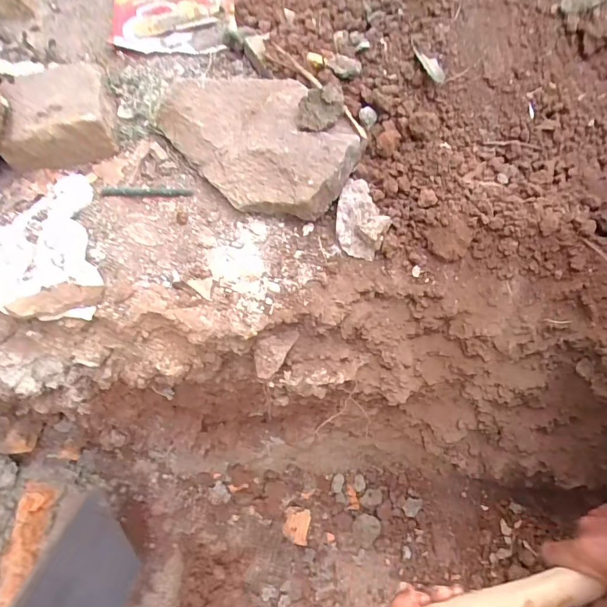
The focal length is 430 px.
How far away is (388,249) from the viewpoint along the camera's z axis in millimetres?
429

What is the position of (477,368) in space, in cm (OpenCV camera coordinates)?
(19.6, 7.4, 47.8)

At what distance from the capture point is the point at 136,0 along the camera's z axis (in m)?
0.658

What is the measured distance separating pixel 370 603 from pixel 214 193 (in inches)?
23.40

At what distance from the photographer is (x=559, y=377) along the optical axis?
462mm

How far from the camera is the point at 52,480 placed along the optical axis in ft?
2.081

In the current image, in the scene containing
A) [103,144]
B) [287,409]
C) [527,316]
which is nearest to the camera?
[527,316]

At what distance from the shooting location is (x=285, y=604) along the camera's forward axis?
1.994 ft

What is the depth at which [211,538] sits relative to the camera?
635 millimetres

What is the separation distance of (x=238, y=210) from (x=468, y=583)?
0.561 metres

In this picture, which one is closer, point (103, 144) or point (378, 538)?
point (103, 144)

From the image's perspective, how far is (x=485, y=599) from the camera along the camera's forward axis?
38.6cm

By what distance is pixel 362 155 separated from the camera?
458mm

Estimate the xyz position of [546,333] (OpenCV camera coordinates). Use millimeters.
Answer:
(246, 30, 427)

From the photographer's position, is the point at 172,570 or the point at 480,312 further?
the point at 172,570

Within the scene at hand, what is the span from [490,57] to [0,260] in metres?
0.522

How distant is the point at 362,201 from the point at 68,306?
0.284m

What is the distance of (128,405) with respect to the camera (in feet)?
1.638

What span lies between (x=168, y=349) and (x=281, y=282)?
123 millimetres

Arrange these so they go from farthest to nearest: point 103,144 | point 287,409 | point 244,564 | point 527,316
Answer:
point 244,564
point 287,409
point 103,144
point 527,316

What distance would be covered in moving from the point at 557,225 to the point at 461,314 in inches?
4.84

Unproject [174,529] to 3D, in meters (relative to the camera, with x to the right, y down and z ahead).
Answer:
(-0.197, 0.346, 0.669)

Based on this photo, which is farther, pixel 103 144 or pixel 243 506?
pixel 243 506
